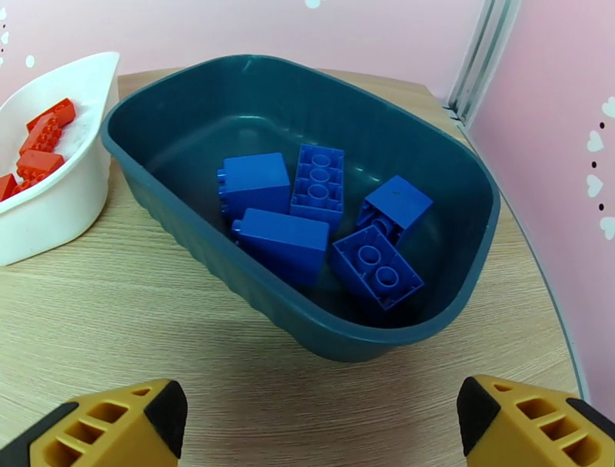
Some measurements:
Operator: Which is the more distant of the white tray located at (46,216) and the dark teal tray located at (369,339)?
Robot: white tray
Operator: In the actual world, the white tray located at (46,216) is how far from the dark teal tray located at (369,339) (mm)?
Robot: 193
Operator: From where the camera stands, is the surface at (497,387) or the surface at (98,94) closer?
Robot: surface at (497,387)
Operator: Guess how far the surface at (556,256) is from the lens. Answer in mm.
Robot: 285
